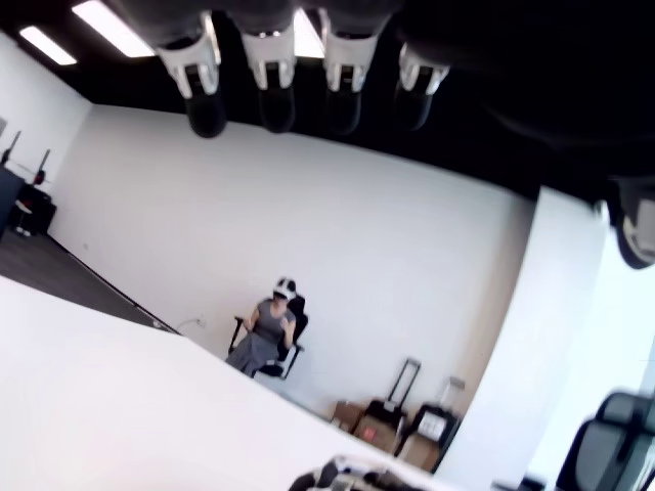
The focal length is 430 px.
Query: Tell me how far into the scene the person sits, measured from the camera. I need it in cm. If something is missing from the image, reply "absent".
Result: 347 cm
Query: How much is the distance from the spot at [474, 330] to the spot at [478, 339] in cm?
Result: 8 cm
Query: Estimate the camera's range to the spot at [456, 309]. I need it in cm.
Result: 338 cm
